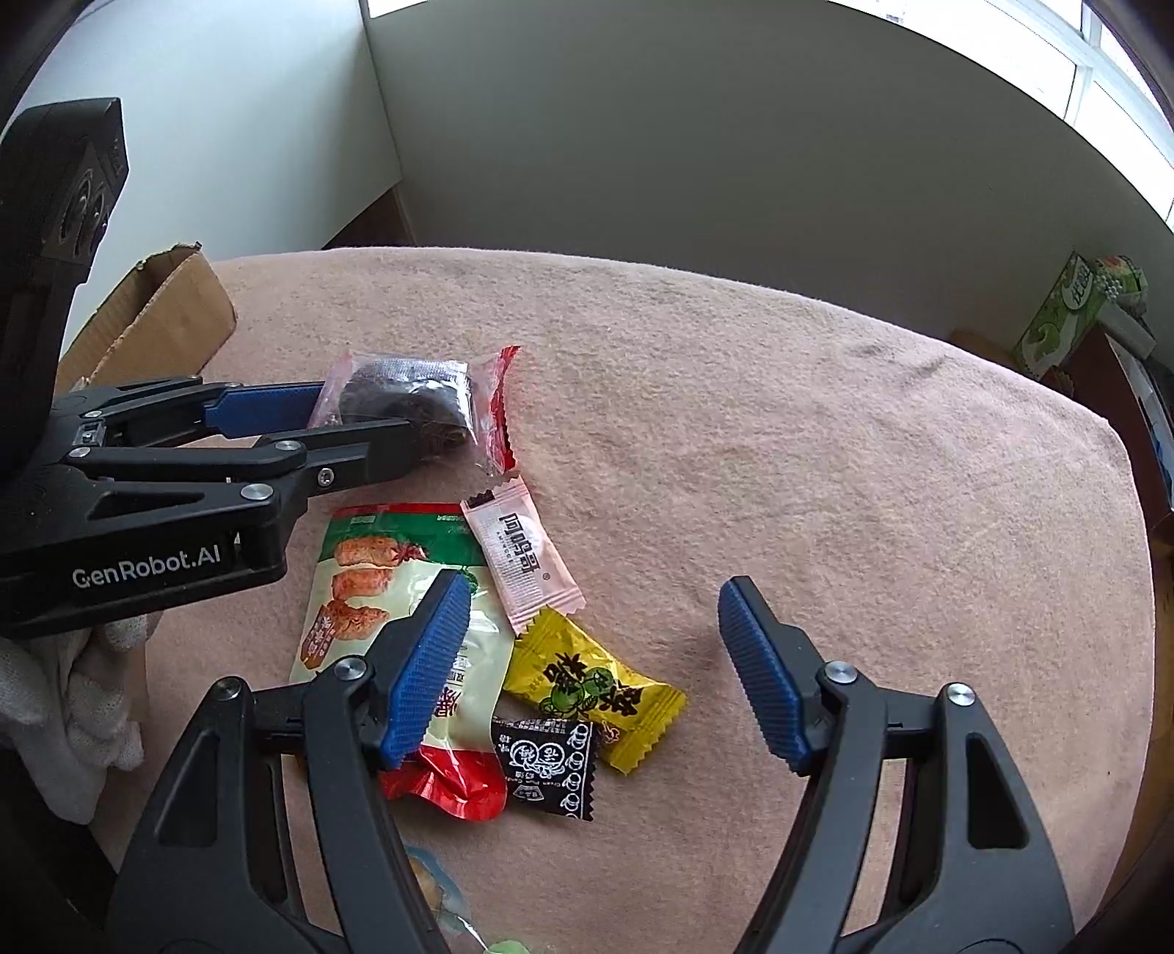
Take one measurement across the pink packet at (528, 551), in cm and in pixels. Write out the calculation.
Actual size ≈ 2.0 cm
Endpoints: (490, 569), (551, 541)
Apparent size = √((551 − 490)² + (569 − 541)²) = 67 px
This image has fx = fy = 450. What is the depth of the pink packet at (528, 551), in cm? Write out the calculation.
Distance = focal length × actual size ÷ apparent size = 450 × 2.0 ÷ 67 = 13.4 cm
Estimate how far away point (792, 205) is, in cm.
51.1
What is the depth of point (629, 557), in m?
0.136
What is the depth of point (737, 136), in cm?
45.4
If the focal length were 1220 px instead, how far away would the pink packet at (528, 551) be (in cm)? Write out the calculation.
Distance = focal length × actual size ÷ apparent size = 1220 × 2.0 ÷ 67 = 36.4 cm
